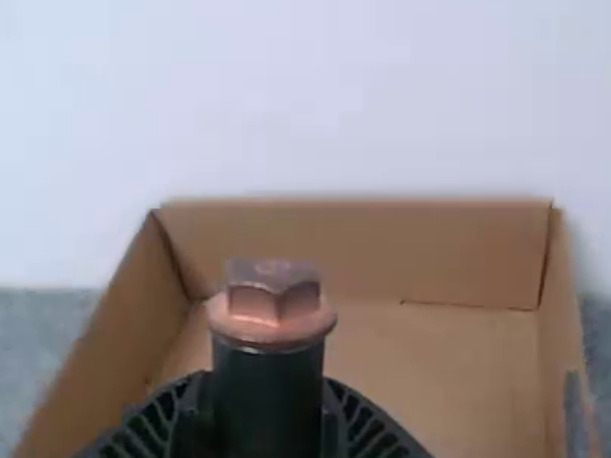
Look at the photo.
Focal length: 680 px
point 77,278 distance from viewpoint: 42.1 cm
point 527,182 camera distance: 33.3 cm
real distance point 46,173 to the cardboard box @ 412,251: 20.1 cm
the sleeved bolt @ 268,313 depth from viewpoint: 10.8 cm
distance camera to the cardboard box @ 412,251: 34.6 cm
